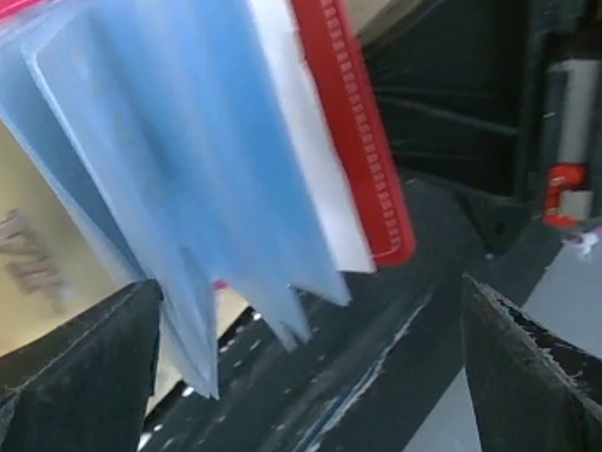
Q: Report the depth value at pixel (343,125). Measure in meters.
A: Around 0.177 m.
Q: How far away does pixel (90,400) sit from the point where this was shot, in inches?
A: Around 4.4 in.
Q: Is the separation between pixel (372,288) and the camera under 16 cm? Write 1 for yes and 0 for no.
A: 0
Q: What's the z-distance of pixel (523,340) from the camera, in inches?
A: Around 4.2 in.
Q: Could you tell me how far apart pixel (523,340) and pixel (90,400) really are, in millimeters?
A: Around 70 mm.
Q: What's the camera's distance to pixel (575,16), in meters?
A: Around 0.146 m.
